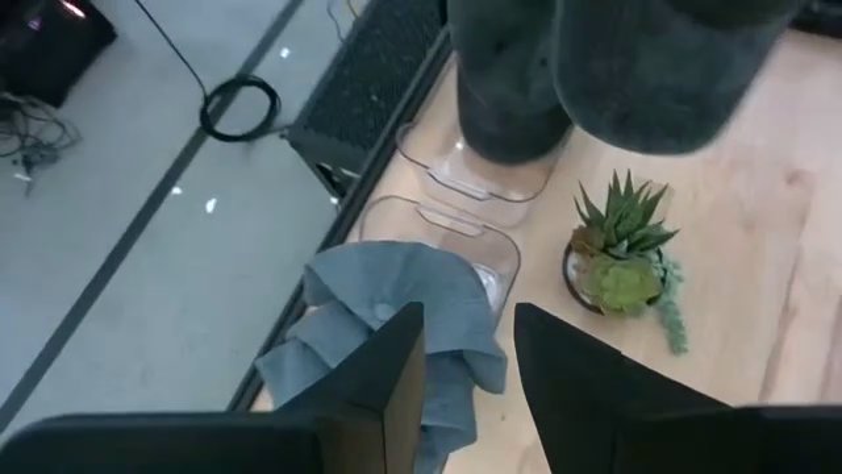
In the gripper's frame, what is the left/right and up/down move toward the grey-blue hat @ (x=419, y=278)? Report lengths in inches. 0.6 inches left; 4.0 inches down.
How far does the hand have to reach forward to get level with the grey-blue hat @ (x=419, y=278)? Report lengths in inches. 9.5 inches.
